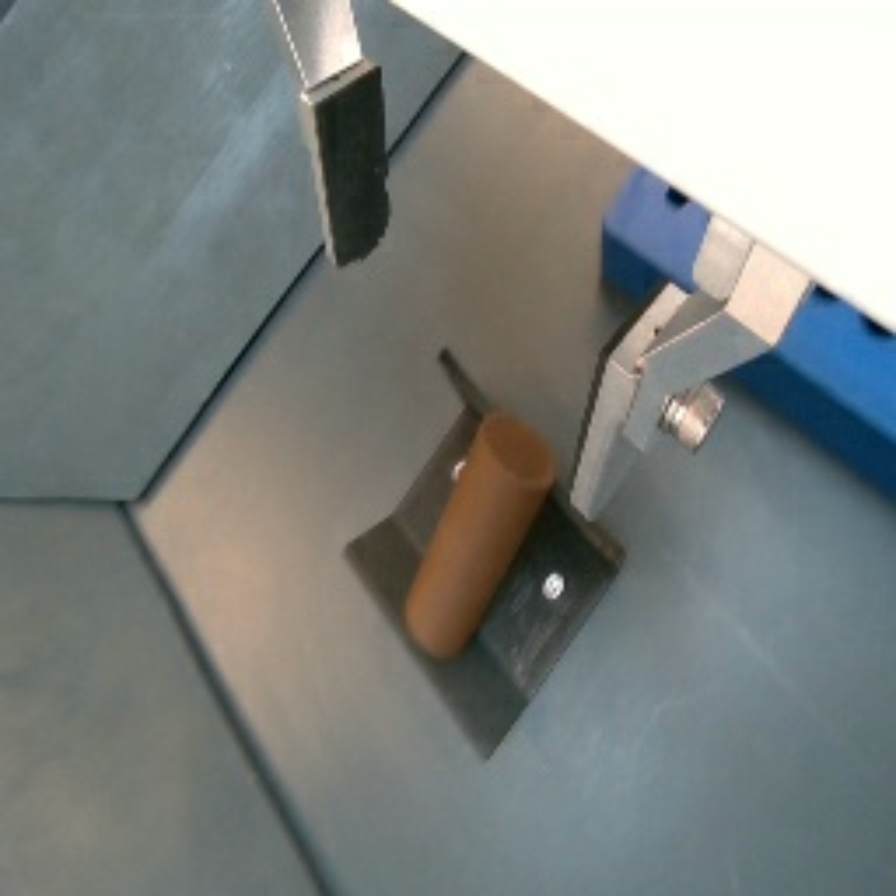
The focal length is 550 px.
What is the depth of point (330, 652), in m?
0.353
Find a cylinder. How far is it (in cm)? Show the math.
Location: (505, 481)
Edges: (439, 521), (512, 553)
Apparent span = √((512 - 439)² + (553 - 521)²) = 80 px
Real span ≈ 3.9 cm
Distance = focal length · real span / apparent span = 550 · 3.9 / 80 = 26.8 cm
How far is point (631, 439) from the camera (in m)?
0.118
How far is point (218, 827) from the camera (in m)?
0.321
